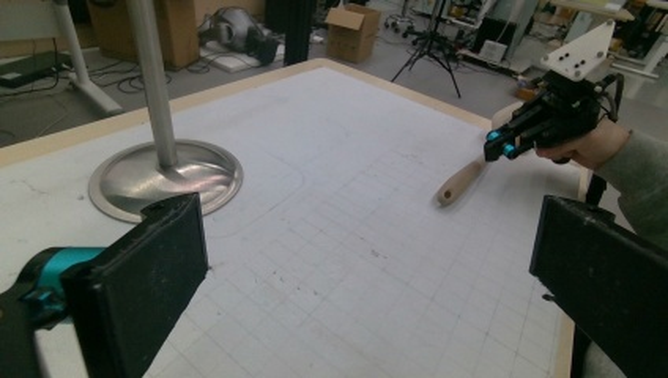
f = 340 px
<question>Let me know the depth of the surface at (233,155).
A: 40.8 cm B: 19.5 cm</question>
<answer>A: 40.8 cm</answer>
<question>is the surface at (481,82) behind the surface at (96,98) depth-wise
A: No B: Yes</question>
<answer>B: Yes</answer>
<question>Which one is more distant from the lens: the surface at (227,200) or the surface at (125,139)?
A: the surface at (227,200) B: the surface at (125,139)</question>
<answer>B: the surface at (125,139)</answer>
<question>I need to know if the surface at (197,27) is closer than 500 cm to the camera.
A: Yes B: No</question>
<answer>A: Yes</answer>
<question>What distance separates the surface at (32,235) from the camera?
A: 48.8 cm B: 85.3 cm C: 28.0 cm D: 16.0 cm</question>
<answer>C: 28.0 cm</answer>
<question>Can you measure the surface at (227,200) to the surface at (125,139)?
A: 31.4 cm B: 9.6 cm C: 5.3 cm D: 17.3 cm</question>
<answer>D: 17.3 cm</answer>
